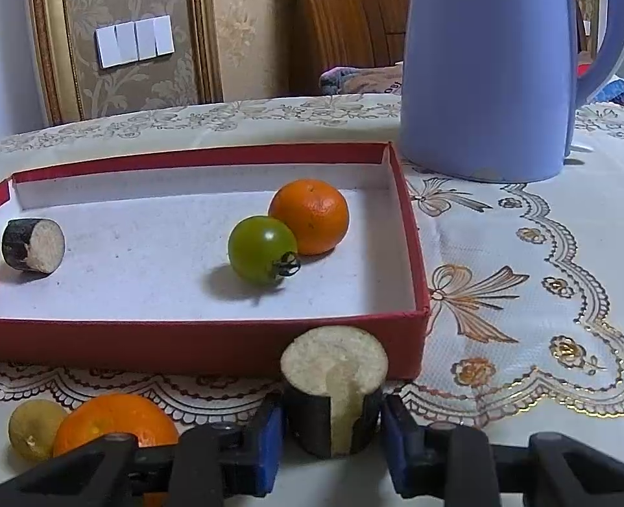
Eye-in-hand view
Query: Who's closer to the camera, the surface at (120, 45) or the surface at (464, 391)? Answer in JSON.
Result: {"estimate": "surface at (464, 391)"}
Query: How far away from the viewer does the surface at (396, 271) sit? In mm, please. Answer in JSON.
Result: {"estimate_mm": 246}
Query: Looking at this photo, what's the depth of the surface at (621, 184)? In mm, please. Answer in JSON.
Result: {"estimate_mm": 351}
Query: Is it the surface at (164, 370) or the surface at (372, 475) that's farther from the camera? Answer in JSON.
Result: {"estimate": "surface at (164, 370)"}
Query: Could you work out the distance between the surface at (372, 475) and the surface at (164, 370)? In mm, please. Answer in JSON.
Result: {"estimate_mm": 97}
